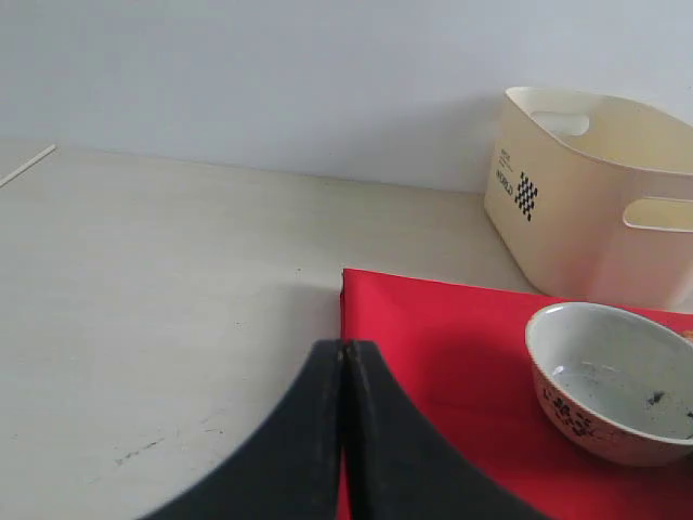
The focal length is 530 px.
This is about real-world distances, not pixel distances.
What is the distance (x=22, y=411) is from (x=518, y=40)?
52.2cm

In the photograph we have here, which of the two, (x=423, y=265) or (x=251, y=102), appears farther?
(x=251, y=102)

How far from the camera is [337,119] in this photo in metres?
0.601

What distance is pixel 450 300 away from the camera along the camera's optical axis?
400 mm

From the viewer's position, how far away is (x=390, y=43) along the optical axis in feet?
1.812

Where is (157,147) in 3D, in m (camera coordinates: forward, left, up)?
(0.639, 0.223, 0.105)

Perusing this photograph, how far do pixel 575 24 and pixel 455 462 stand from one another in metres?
0.557

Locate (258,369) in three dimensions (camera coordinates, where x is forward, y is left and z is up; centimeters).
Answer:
(35.6, 5.8, -8.9)

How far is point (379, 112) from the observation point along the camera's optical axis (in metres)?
0.592

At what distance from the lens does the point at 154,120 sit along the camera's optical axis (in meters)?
0.620

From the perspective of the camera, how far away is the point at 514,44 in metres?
0.543

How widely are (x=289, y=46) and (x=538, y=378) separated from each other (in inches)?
16.36

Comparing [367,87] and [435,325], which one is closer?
[435,325]

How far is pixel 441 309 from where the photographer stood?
392 mm

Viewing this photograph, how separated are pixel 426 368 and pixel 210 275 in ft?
0.658

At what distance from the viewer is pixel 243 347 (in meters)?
0.374

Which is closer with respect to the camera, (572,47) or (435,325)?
(435,325)

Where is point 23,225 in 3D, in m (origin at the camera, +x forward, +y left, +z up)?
(0.499, 0.298, 0.009)

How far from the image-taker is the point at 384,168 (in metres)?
0.628

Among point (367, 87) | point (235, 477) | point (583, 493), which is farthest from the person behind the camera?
point (367, 87)

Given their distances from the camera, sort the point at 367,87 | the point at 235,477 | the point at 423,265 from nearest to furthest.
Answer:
1. the point at 235,477
2. the point at 423,265
3. the point at 367,87

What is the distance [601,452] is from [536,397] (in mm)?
54

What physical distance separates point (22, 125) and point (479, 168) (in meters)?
0.541
